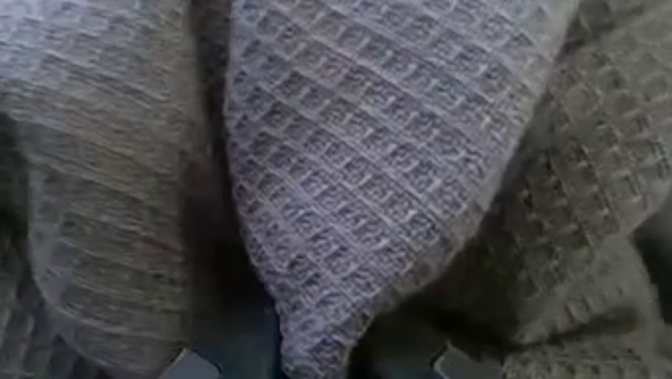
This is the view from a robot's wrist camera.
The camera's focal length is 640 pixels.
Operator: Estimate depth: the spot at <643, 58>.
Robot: about 104 millimetres
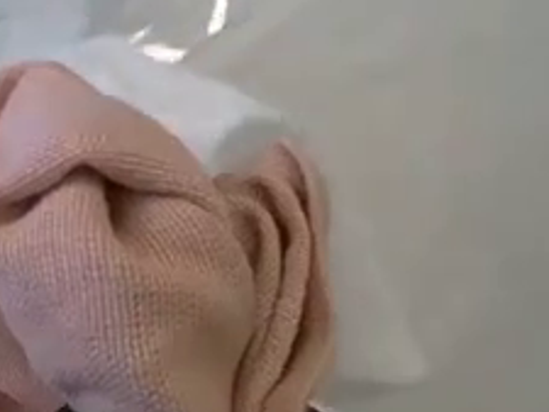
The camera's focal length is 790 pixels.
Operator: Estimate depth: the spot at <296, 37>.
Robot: about 295 millimetres
